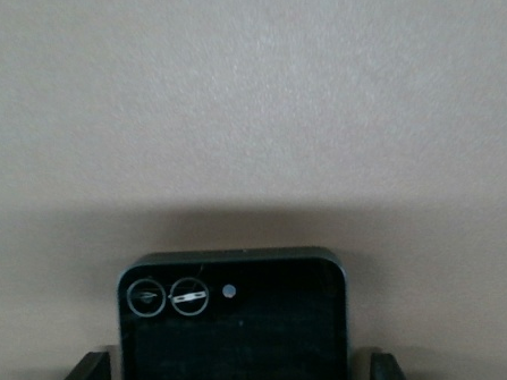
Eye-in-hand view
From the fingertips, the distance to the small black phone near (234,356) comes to 1.3in.
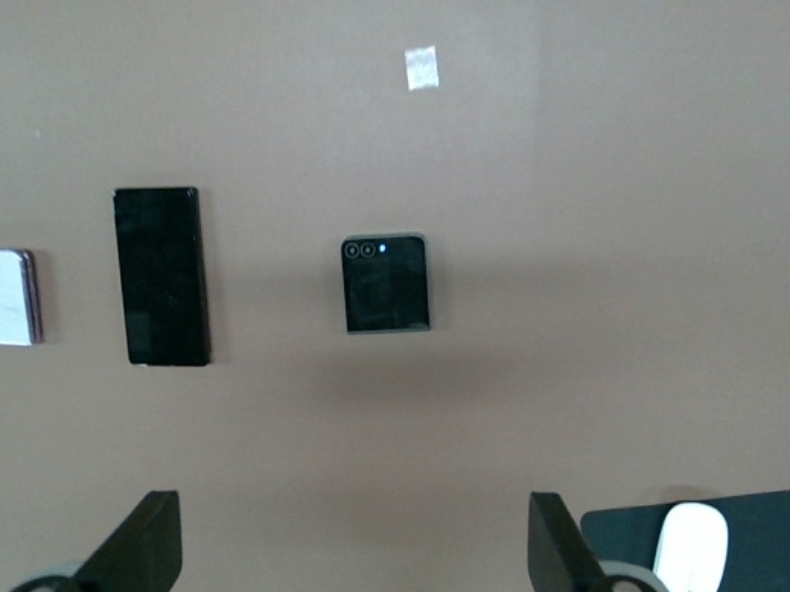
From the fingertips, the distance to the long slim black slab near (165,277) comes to 15.5in.
